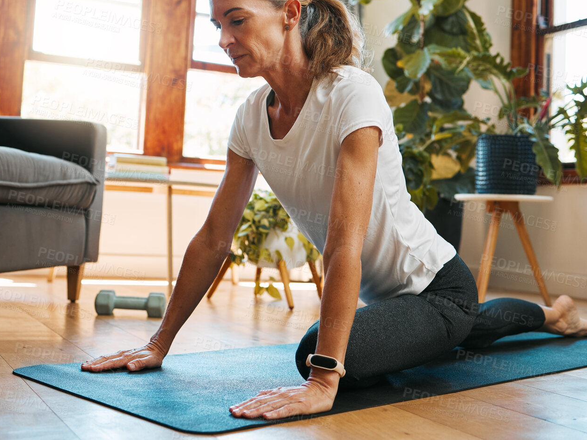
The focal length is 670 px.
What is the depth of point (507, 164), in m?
2.811
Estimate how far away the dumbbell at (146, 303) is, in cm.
216.2
